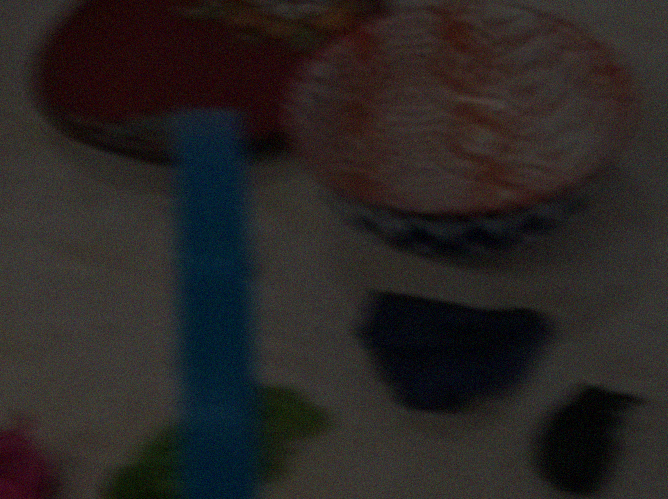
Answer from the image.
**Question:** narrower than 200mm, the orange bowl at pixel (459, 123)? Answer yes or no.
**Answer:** yes

